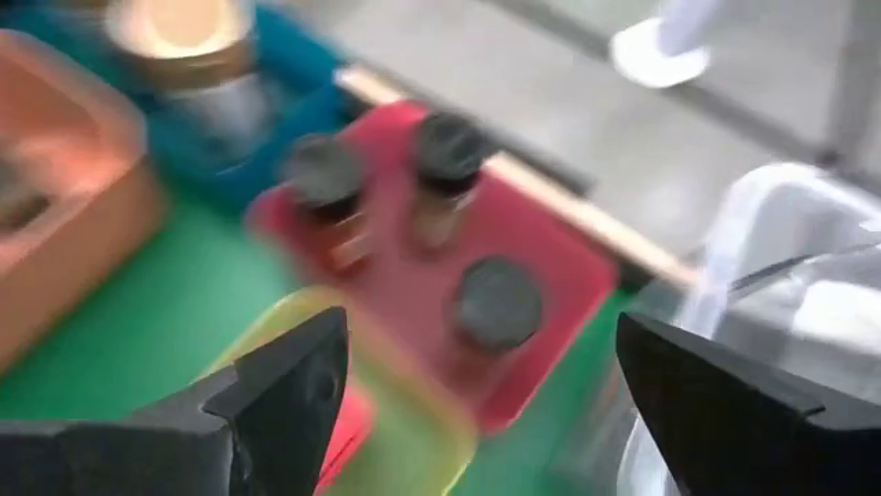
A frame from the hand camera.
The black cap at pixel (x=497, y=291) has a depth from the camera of two hundred fourteen millimetres.
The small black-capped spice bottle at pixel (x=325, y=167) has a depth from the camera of two hundred twenty-three millimetres.
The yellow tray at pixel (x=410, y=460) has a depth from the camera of two hundred sixty-nine millimetres.
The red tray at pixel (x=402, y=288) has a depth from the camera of three hundred eleven millimetres.
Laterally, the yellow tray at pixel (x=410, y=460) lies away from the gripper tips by thirty-three millimetres left.
